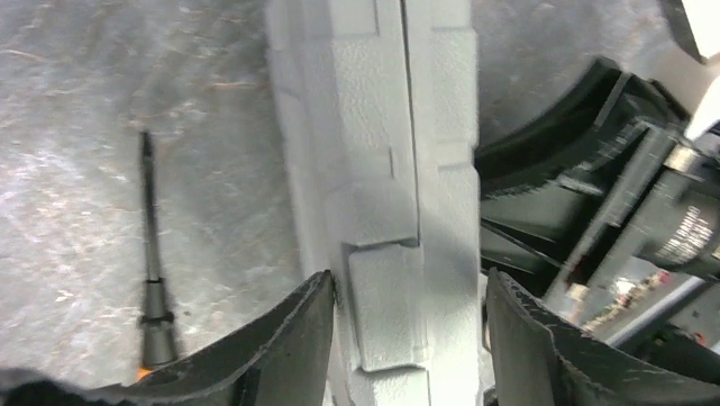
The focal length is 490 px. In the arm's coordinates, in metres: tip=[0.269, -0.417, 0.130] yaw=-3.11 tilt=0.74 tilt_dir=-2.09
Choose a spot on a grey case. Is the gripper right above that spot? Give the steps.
Grey case: pixel (372, 55)
Where the gripper would land: (411, 283)
Gap right in the picture ≈ -0.012 m
Gap up in the picture ≈ 0.065 m
Picture right, in the arm's axes = (cos(yaw), sin(yaw)) = (cos(-3.11), sin(-3.11)) = (-1.000, -0.032)
Picture up, in the arm's axes = (-sin(yaw), cos(yaw)) = (0.032, -1.000)
Move = gap right × picture right + gap up × picture up = -0.012 × (-1.000, -0.032) + 0.065 × (0.032, -1.000) = (0.014, -0.065) m
Goal = tip + move = (0.269, -0.417) + (0.014, -0.065) = (0.283, -0.482) m
Length of the move = √(0.014² + (-0.065)²) = 0.066 m
Lined up (within 0.02 m)? 0.066 ≥ 0.02, so no
